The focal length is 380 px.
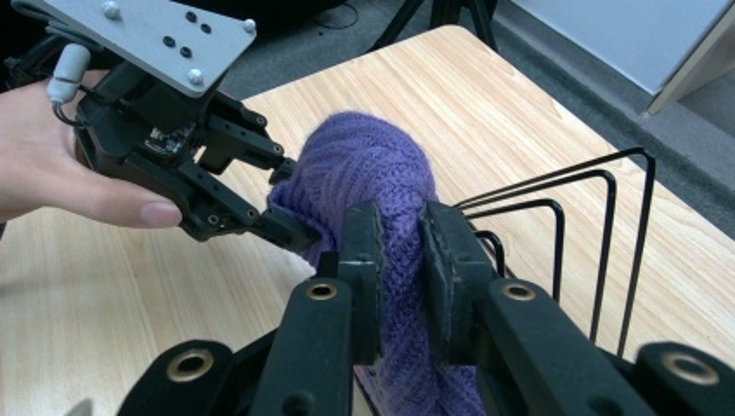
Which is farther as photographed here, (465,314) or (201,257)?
(201,257)

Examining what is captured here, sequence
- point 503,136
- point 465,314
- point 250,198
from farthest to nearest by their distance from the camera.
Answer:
1. point 503,136
2. point 250,198
3. point 465,314

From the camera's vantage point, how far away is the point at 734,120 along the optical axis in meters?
1.216

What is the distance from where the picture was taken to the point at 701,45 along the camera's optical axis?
104.2 cm

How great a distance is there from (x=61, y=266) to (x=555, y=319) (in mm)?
411

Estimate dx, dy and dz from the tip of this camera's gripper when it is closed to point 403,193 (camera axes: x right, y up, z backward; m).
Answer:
(0.003, 0.011, -0.010)

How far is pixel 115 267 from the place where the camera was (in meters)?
0.335

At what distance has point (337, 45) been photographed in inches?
59.00

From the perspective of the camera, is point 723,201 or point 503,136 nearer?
point 503,136

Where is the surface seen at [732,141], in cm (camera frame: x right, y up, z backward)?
(113.8, 20.7, -116.8)

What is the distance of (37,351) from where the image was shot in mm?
297

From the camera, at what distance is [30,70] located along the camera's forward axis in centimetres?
18.1

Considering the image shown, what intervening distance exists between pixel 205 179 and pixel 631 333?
0.333m

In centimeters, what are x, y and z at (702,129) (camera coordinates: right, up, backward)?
(107.8, 25.2, -120.0)

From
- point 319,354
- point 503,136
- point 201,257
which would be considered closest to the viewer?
point 319,354

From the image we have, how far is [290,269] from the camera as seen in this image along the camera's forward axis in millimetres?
332

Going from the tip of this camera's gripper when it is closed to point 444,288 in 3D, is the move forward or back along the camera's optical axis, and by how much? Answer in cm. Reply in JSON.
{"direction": "back", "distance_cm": 3.4}

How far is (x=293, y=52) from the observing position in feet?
4.840

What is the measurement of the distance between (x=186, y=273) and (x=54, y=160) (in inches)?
7.03

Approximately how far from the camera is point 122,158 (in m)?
0.172

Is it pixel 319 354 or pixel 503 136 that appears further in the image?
pixel 503 136

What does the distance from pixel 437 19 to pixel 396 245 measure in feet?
4.898

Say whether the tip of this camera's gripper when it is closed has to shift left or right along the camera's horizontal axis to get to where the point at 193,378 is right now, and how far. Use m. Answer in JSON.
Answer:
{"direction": "left", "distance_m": 0.034}

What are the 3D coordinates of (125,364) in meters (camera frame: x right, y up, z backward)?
(-0.188, -0.122, -0.291)

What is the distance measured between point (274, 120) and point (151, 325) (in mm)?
244

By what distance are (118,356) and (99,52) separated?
0.240 metres

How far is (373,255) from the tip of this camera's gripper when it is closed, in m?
0.034
